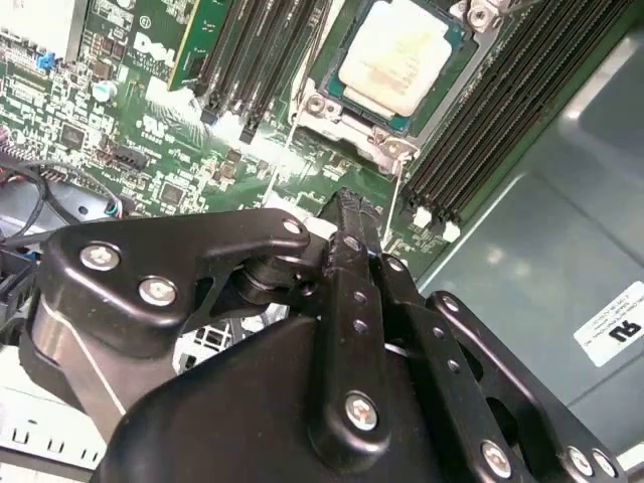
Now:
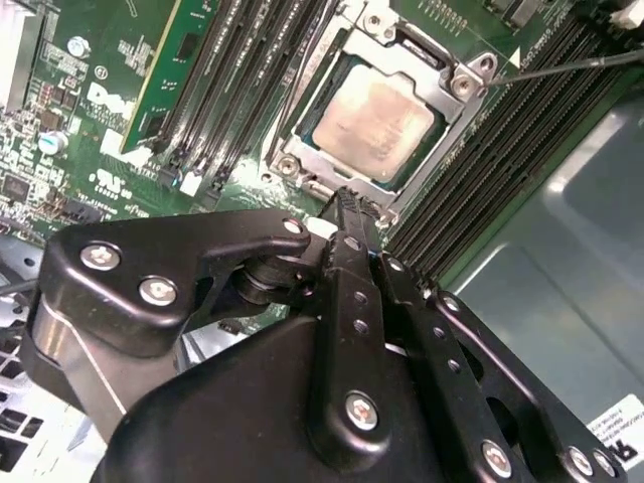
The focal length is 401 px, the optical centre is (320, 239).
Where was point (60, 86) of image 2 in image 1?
[110, 36]
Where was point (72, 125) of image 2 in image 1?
[121, 74]
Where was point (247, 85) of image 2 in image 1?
[277, 27]
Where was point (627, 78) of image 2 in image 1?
[643, 0]
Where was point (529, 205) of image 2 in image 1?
[546, 135]
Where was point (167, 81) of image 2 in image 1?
[207, 22]
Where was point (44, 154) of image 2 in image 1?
[97, 103]
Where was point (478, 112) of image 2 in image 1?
[494, 43]
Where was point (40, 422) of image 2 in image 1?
hidden
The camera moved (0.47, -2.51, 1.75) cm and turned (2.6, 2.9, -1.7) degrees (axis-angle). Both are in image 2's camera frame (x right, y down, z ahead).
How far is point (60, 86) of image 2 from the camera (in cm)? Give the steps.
In image 1: (110, 36)
Lens distortion: small
With the camera's turn undone = (110, 36) rotated by (-2.6, -2.9, 1.7) degrees = (94, 47)
Parallax in y = 47 - 86 = -39 px
Pixels from centre = 47 - 239 = -192 px
Depth = (focal length × move down - pixels from centre × move ahead) / parallax = (401 × (-2.51) - (-192) × 1.75) / (-39) = (-1006.51 - (-336)) / (-39) = -670.51 / (-39) = 17.2 cm
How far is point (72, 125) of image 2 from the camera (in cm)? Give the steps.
In image 1: (121, 74)
Lens distortion: small
With the camera's turn undone = (121, 74) rotated by (-2.6, -2.9, 1.7) degrees = (104, 85)
Parallax in y = 85 - 125 = -40 px
Pixels from centre = 85 - 239 = -154 px
Depth = (focal length × move down - pixels from centre × move ahead) / parallax = (401 × (-2.51) - (-154) × 1.75) / (-40) = (-1006.51 - (-269.5)) / (-40) = -737.01 / (-40) = 18.4 cm
